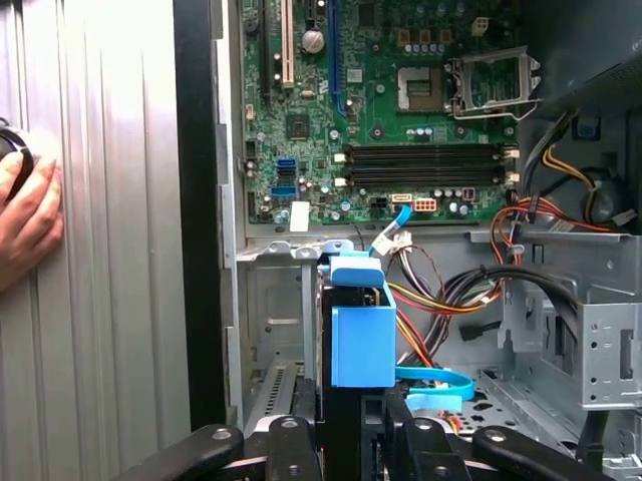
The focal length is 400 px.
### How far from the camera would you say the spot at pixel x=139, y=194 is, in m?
The camera is 0.382 meters from the spot at pixel x=139, y=194.

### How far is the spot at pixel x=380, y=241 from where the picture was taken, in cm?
Its depth is about 31.3 centimeters.

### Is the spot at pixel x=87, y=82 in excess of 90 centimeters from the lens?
no

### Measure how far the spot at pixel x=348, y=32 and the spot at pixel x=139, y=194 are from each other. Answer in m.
They're about 0.248 meters apart.

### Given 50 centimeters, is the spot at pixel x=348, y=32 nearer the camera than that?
yes

